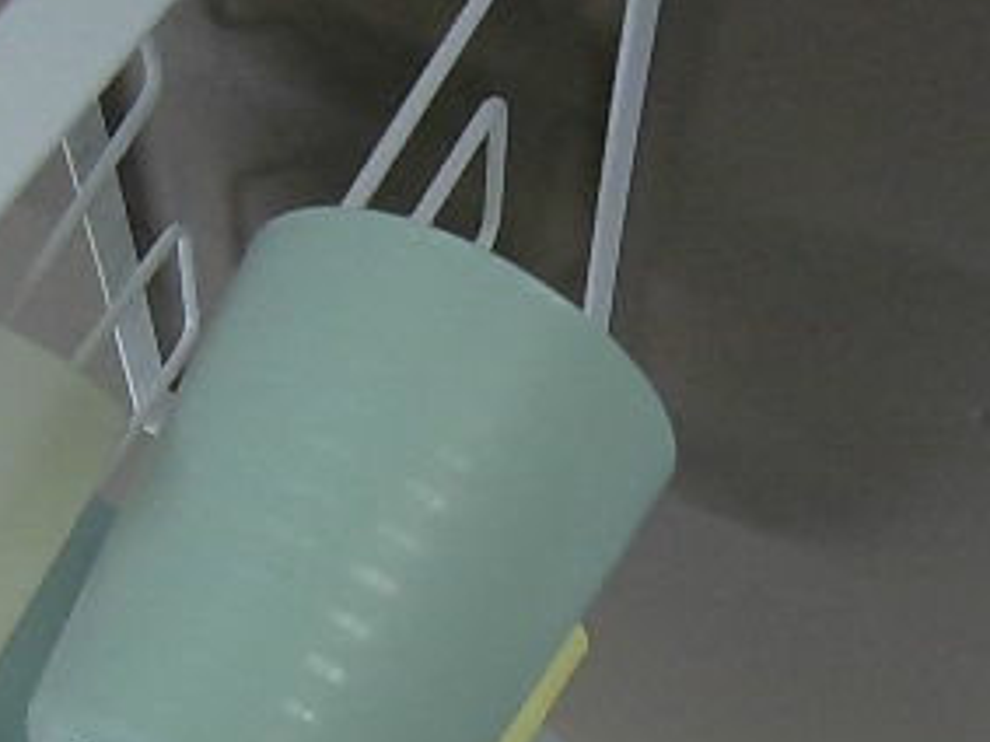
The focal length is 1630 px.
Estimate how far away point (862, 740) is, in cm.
48.5
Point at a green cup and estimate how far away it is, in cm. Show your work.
Pixel: (411, 463)
Edge pixels: (151, 463), (548, 662)
Span in pixels = sqrt((548 - 151)**2 + (662 - 463)**2) = 444 px
Real span ~ 6.2 cm
Depth = focal length * real span / span in pixels = 1630 * 6.2 / 444 = 22.8 cm
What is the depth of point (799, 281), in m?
0.333
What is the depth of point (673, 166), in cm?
31.9
